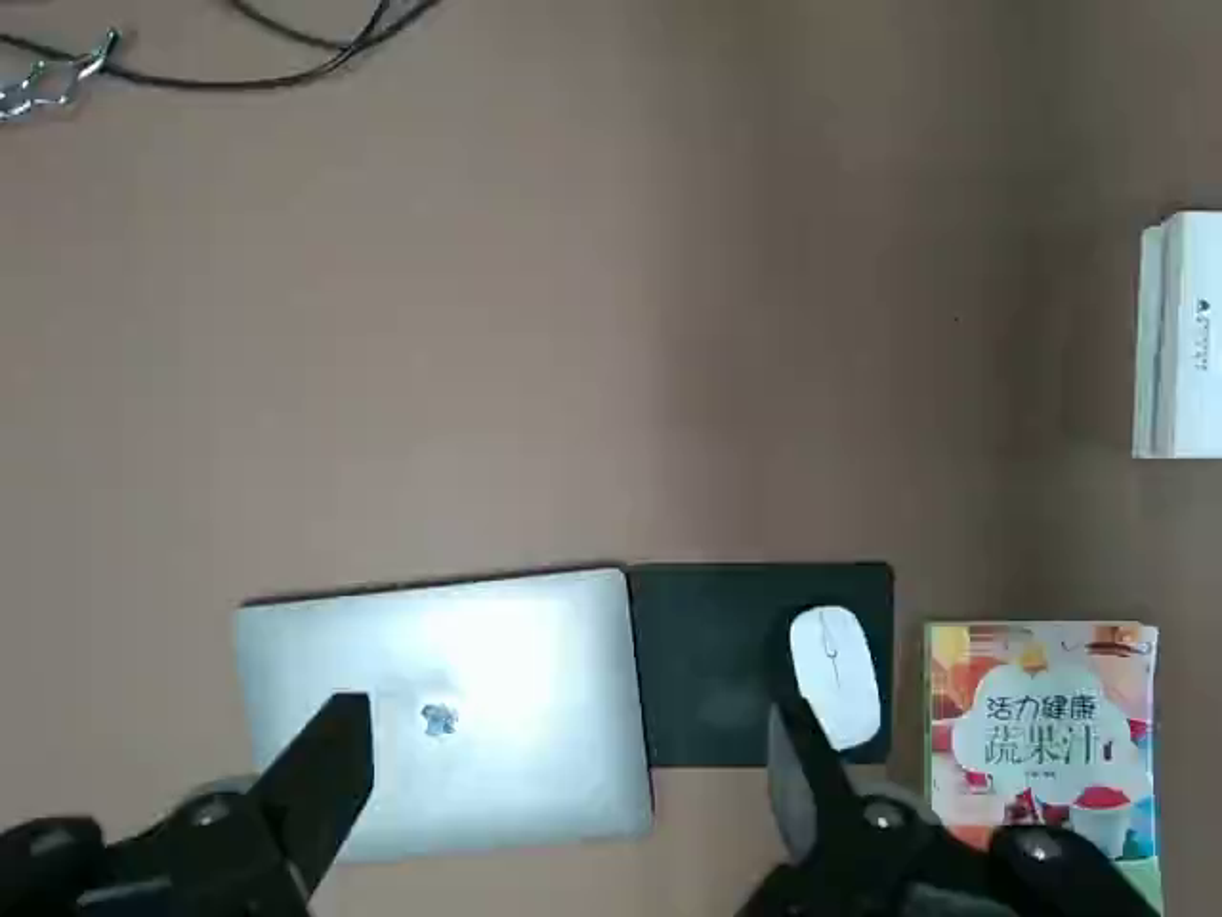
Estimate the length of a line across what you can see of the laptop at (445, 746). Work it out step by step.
Actual span ≈ 20.9 cm
Edge pixels: (429, 588), (456, 850)
Span in the image = √((456 - 429)² + (850 - 588)²) = 263 px
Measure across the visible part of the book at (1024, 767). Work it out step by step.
Actual span ≈ 17.4 cm
Edge pixels: (926, 769), (1151, 765)
Span in the image = √((1151 - 926)² + (769 - 765)²) = 225 px
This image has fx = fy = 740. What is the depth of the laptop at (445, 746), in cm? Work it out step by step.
Distance = focal length × actual span / span in the image = 740 × 20.9 / 263 = 58.8 cm
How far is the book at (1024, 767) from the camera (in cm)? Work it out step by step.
Distance = focal length × actual span / span in the image = 740 × 17.4 / 225 = 57.2 cm
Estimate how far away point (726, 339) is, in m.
0.557
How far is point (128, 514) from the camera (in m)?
0.565
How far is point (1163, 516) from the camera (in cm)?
57.1
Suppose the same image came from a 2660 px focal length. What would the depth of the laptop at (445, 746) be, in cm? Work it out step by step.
Distance = focal length × actual span / span in the image = 2660 × 20.9 / 263 = 211.4 cm
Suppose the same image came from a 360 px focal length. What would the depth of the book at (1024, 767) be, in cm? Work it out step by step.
Distance = focal length × actual span / span in the image = 360 × 17.4 / 225 = 27.8 cm
